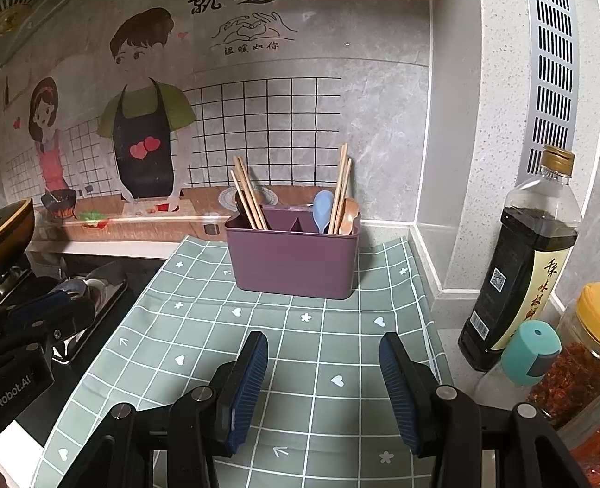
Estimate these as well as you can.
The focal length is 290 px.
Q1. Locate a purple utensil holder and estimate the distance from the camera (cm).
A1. <294, 257>, 38.8 centimeters

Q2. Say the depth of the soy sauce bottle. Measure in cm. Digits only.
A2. 20.0

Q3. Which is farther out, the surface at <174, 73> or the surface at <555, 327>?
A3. surface at <174, 73>

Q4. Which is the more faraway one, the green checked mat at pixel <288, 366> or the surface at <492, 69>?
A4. green checked mat at pixel <288, 366>

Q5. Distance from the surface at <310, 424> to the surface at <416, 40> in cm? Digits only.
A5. 54.7

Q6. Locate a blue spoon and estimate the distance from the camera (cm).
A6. <322, 208>, 42.2 centimeters

